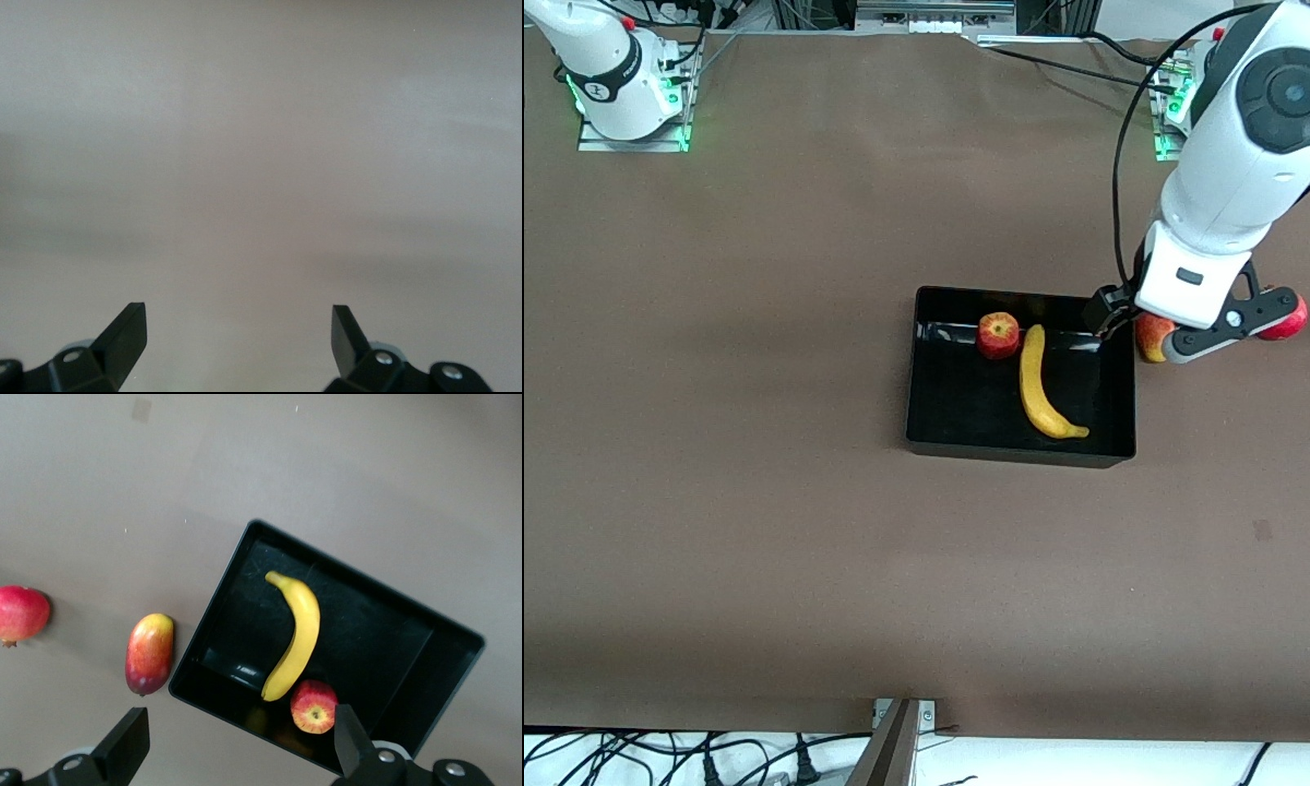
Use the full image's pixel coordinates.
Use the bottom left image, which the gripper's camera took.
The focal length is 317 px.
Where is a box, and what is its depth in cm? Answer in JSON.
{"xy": [383, 640], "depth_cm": 47.8}
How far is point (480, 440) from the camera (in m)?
0.431
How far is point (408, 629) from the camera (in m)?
0.475
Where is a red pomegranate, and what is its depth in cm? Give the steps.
Location: (20, 613)
Edges: (25, 587), (25, 639)
Size in pixels = 639 − 587 = 52 px
Actual size ≈ 7.1 cm
Depth = focal length × actual size / size in pixels = 317 × 7.1 / 52 = 43.3 cm
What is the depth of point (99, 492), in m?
0.451
